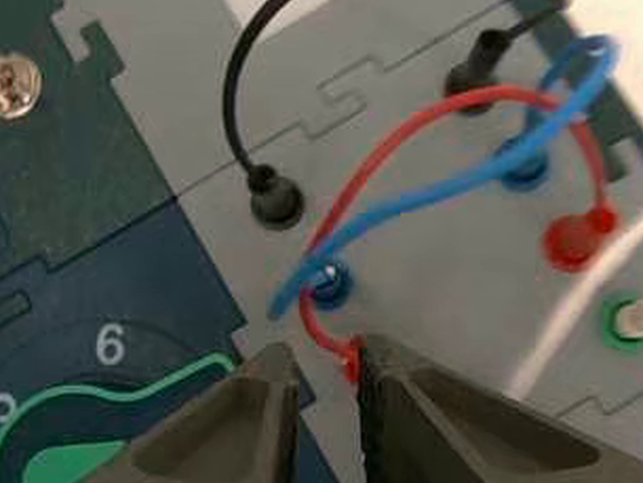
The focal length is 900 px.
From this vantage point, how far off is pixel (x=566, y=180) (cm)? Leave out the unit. 20.9
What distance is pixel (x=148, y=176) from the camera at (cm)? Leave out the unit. 21.5
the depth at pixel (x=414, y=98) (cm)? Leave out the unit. 21.4
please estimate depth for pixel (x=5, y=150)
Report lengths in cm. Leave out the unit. 21.7
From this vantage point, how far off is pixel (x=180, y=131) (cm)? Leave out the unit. 21.6
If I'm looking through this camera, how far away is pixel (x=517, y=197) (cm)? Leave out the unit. 21.0
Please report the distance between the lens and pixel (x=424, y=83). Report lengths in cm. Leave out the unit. 21.5
